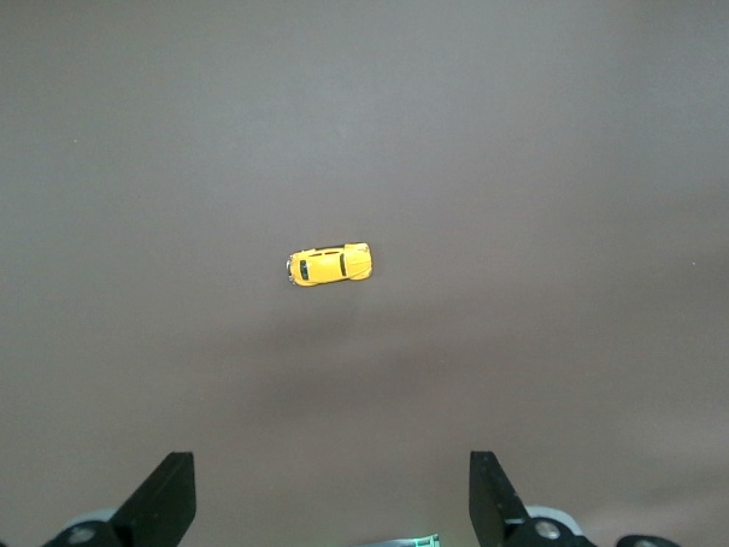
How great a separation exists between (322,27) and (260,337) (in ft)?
1.337

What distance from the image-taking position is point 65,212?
0.598 metres

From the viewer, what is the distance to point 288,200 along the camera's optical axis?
61.2cm

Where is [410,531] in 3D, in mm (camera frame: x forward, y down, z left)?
(695, 391, -69)

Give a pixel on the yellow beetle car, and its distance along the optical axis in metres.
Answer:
(328, 264), 0.595 metres

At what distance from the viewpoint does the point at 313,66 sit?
0.588 m

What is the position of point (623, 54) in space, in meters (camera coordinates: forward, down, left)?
(0.606, -0.283, -0.336)

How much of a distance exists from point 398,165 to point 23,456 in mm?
657

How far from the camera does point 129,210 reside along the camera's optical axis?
1.975 ft

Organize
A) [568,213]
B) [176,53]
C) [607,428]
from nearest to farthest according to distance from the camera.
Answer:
[176,53], [568,213], [607,428]

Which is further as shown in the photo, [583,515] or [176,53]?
[583,515]

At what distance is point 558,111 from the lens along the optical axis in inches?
24.14

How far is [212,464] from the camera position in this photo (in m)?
0.661

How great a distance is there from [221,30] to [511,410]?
0.640 m

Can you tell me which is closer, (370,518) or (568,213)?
(568,213)

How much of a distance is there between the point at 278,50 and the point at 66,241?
368 mm

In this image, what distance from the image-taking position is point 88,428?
64.3 centimetres

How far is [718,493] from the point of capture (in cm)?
71.4
